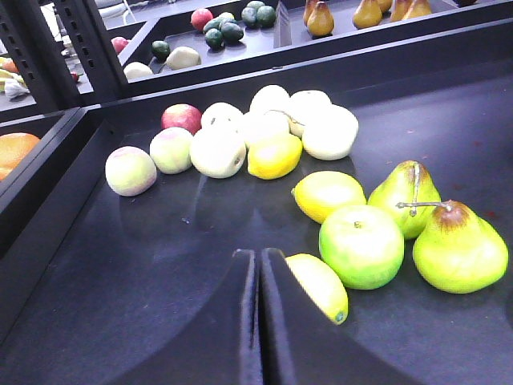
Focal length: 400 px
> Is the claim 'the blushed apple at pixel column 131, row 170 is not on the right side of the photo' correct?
yes
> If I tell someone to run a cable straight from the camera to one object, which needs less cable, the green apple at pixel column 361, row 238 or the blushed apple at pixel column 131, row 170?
the green apple
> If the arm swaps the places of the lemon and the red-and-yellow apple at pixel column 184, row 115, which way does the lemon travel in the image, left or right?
left
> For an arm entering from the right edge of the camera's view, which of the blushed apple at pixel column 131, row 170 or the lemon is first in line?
the lemon
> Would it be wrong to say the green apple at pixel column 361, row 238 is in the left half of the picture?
yes
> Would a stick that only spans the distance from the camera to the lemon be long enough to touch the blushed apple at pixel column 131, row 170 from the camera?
no
